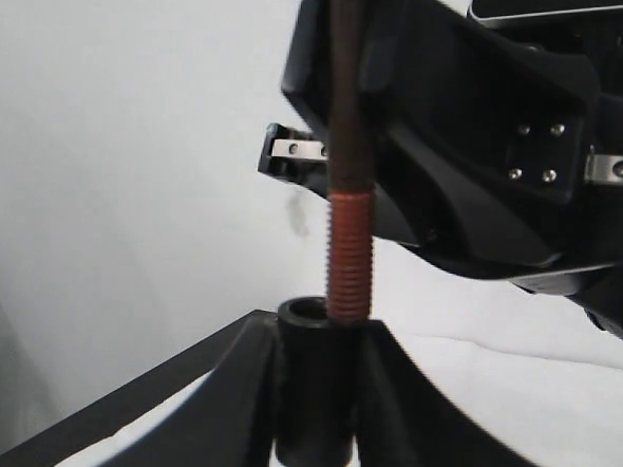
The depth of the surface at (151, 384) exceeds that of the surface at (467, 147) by 0.51 m.
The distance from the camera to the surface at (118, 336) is 0.98 m.
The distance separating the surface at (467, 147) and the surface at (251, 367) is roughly 0.06 m.
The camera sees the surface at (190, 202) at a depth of 0.83 m.
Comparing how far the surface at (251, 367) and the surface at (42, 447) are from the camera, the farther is the surface at (42, 447).
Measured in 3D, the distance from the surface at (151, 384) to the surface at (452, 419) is 0.60 m.
